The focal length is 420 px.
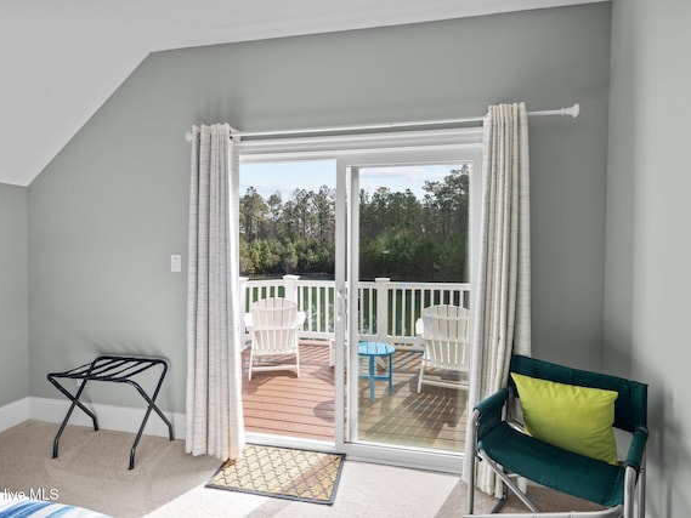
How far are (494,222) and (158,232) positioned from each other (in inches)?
86.2

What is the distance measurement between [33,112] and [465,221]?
2.80 m

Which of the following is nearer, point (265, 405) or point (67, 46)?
point (67, 46)

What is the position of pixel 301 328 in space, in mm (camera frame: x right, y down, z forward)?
(-533, 843, 5075)

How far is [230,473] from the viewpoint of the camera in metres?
2.45

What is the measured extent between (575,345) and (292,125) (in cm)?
213

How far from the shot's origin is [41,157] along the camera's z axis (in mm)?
2962

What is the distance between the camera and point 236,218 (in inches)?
106

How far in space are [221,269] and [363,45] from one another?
1639mm

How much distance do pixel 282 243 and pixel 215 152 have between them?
6.66 feet

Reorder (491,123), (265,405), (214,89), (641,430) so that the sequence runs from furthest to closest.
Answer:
(265,405)
(214,89)
(491,123)
(641,430)

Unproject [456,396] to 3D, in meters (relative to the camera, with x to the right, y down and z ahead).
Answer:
(0.68, 0.85, 2.60)

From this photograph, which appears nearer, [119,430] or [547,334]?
[547,334]

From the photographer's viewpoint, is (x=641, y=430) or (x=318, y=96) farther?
(x=318, y=96)

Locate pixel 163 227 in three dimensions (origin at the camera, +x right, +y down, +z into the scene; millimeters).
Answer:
(-1260, -218, 2864)

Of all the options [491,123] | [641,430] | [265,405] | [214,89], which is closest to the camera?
[641,430]

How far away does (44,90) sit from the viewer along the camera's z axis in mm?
2567

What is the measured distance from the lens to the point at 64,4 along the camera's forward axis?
7.15 feet

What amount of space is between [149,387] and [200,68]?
223 centimetres

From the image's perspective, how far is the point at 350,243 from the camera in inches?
105

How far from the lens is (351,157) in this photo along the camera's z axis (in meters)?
2.62

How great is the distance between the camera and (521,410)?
213cm

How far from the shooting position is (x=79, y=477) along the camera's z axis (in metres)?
2.37
